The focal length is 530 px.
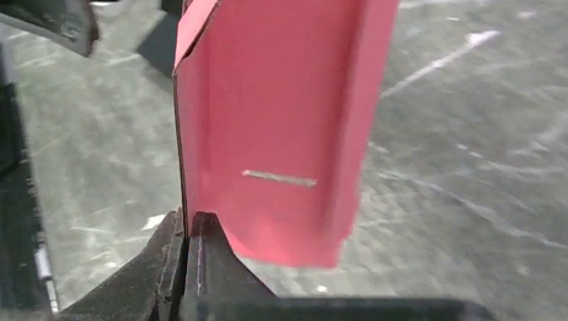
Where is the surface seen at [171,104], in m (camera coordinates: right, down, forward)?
(-0.109, -0.054, 0.500)

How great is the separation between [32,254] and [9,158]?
0.381 feet

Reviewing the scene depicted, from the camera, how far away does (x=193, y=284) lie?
0.296 feet

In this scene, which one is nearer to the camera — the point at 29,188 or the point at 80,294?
the point at 80,294

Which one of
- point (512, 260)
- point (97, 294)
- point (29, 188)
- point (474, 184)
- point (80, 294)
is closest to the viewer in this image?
point (97, 294)

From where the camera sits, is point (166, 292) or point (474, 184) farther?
point (474, 184)

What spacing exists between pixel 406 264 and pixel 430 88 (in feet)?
0.454

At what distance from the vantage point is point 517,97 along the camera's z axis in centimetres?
40.6

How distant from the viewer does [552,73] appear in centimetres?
40.4

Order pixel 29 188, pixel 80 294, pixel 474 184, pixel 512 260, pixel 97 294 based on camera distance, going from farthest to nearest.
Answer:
pixel 29 188
pixel 80 294
pixel 474 184
pixel 512 260
pixel 97 294

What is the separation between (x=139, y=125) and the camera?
0.503 metres

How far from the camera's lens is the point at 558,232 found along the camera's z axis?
1.197 ft

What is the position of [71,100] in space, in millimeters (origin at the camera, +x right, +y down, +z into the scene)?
(-229, -64, 545)

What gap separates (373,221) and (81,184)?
0.281m

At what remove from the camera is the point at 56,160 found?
1.710 feet

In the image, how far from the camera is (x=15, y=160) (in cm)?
53.1

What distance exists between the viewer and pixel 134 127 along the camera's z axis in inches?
19.83

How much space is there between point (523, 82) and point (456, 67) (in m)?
0.048

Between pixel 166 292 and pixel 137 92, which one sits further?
pixel 137 92

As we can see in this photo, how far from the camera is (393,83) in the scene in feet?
1.438

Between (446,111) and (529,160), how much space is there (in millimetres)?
66

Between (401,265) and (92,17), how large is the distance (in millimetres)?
280

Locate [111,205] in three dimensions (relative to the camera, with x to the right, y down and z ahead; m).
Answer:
(-0.161, 0.042, 0.479)
